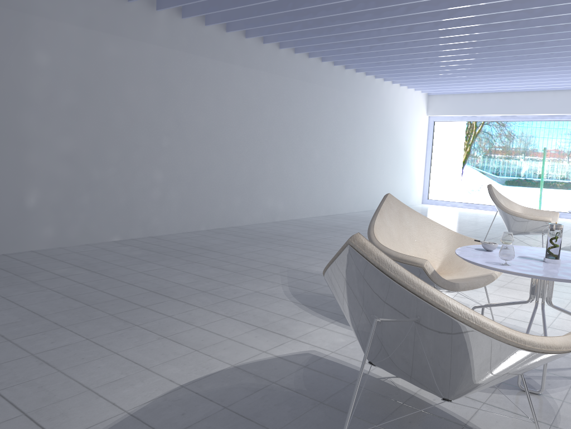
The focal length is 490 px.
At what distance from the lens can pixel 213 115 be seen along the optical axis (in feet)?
20.1

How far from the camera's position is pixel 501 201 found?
5812 mm

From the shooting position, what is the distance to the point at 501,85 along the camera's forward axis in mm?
9431

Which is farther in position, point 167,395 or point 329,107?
point 329,107

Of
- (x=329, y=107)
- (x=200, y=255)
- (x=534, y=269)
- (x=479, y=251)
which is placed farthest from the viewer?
(x=329, y=107)

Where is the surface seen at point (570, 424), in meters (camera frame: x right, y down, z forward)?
(1.11, 0.81, 1.92)

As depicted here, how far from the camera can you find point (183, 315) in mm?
2976

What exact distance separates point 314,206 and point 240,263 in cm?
376

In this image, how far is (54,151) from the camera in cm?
463

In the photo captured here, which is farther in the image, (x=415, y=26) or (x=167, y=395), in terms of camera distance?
(x=415, y=26)

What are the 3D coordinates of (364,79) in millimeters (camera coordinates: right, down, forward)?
(1423, -2421, 8854)

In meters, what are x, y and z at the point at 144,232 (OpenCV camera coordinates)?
(-1.57, 0.20, 5.51)

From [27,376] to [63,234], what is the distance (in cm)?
291

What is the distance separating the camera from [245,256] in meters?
4.74

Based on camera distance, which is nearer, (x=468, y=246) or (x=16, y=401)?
(x=16, y=401)

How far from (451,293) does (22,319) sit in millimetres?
2907

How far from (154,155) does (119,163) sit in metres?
0.45

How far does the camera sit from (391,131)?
989 cm

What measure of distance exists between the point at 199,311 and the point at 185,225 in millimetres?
3017

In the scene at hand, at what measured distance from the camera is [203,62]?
5.90m

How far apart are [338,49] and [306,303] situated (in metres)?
4.89

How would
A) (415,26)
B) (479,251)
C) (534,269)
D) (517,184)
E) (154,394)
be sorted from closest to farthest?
(154,394)
(534,269)
(479,251)
(415,26)
(517,184)

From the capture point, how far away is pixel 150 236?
5579mm
